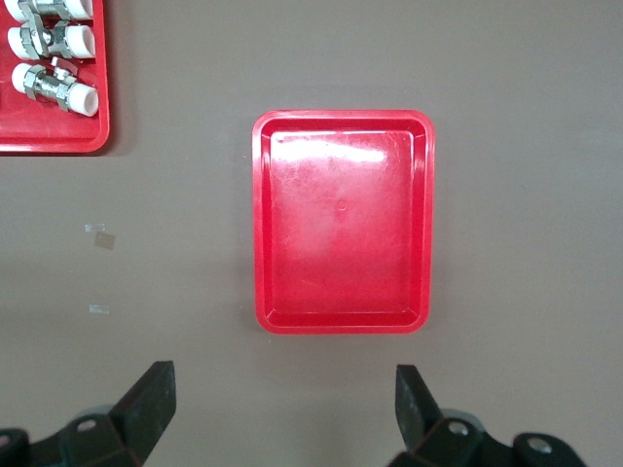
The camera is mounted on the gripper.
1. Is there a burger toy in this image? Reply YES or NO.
NO
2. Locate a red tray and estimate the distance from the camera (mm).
(343,233), 587 millimetres
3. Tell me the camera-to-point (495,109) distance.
565 millimetres
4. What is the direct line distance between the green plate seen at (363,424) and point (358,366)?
This image doesn't seem to have a green plate in it.
